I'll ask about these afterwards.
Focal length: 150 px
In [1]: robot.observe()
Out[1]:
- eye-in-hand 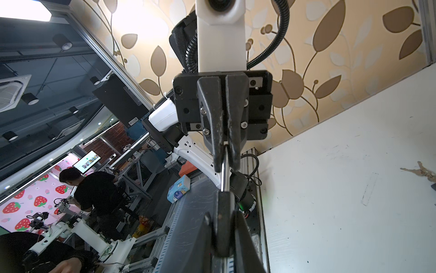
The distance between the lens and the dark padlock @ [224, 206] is 8 centimeters.
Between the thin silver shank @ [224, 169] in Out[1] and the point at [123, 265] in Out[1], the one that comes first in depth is the thin silver shank @ [224, 169] in Out[1].
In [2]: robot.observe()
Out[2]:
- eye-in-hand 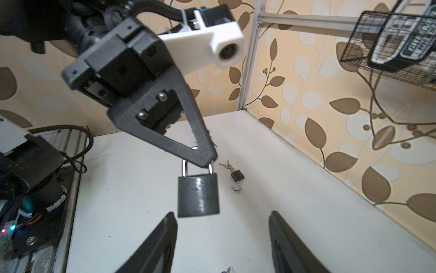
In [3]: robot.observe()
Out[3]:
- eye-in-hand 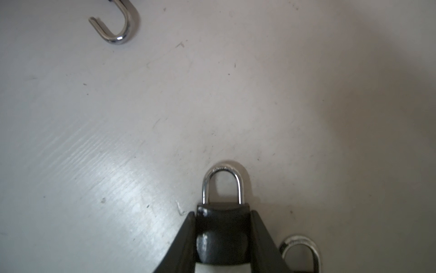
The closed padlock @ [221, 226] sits 8 centimeters from the camera.
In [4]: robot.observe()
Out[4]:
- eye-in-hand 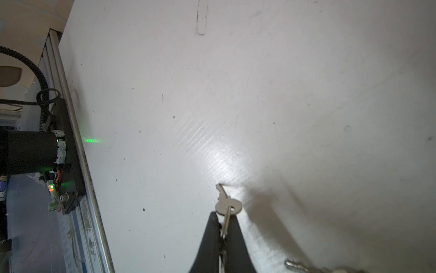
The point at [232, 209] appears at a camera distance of 9 centimeters.
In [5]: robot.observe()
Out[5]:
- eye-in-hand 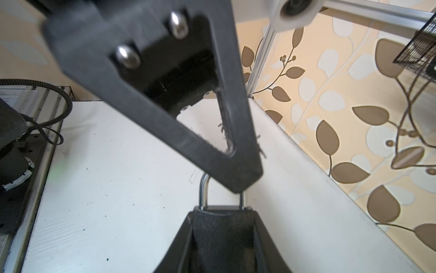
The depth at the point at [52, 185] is 29 centimeters.
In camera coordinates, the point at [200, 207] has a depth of 9 centimeters.
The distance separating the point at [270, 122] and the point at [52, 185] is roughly 68 centimeters.
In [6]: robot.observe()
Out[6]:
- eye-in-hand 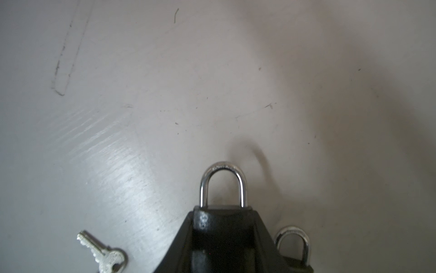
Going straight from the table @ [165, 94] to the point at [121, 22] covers 6 centimeters.
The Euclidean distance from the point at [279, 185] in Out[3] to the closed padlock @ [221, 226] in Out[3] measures 4 centimeters.
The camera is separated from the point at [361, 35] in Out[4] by 9 centimeters.
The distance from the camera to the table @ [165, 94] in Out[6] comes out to 12 centimeters.
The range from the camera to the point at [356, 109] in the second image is 47 centimeters.
